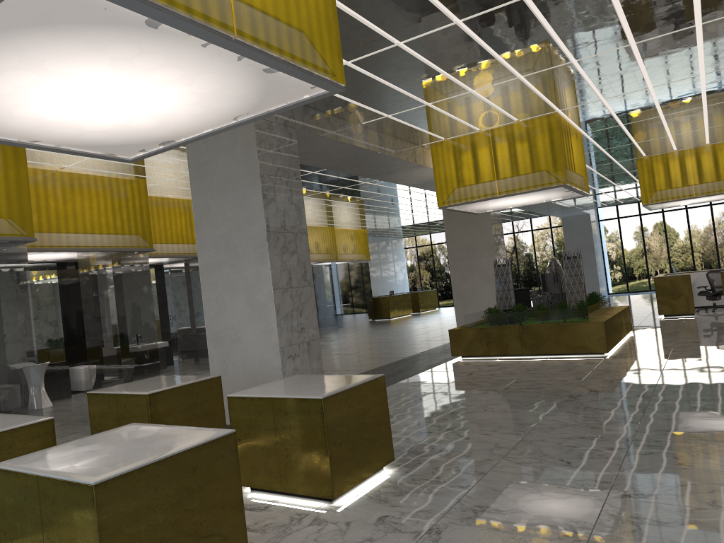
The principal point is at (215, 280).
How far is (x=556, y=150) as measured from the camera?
47.3ft

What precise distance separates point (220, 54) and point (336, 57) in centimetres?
154

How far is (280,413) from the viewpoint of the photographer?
6595 mm

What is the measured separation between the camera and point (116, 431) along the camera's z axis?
557cm

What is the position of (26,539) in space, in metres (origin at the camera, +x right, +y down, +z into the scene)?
(-1.41, 1.92, 4.48)

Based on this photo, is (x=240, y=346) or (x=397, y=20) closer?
(x=397, y=20)

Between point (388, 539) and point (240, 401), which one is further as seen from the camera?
point (240, 401)

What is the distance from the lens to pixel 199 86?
532 centimetres

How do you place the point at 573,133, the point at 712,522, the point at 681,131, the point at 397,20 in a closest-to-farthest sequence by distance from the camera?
the point at 712,522
the point at 397,20
the point at 573,133
the point at 681,131

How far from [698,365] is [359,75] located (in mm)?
8902

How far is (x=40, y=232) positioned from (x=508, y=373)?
1108cm

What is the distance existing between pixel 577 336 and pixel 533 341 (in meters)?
0.99

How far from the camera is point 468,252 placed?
21492 millimetres

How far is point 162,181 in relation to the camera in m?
17.5

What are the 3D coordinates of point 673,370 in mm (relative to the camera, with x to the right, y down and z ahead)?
(8875, 1748, 11700)

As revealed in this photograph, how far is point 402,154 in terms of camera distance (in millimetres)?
15406

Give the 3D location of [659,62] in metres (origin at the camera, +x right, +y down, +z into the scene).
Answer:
(8.46, -4.15, 11.48)

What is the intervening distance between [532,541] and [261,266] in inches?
245

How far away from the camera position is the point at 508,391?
11.4m

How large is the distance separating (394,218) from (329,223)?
415 centimetres

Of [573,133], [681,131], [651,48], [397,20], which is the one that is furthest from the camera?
[681,131]

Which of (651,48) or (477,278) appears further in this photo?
(477,278)

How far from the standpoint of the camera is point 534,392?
11.1 metres
